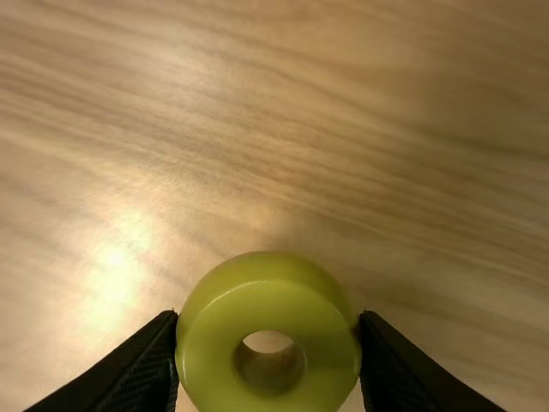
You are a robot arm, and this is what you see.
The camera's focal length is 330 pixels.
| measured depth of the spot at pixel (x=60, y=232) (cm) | 14.1 |
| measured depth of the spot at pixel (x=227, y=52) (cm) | 13.7 |
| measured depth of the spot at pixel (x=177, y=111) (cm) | 13.8 |
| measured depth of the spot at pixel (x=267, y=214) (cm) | 14.1 |
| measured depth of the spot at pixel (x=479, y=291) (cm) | 14.3 |
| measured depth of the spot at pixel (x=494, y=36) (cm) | 13.6 |
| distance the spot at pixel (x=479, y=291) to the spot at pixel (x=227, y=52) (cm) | 14.8 |
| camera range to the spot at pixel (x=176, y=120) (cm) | 13.8 |
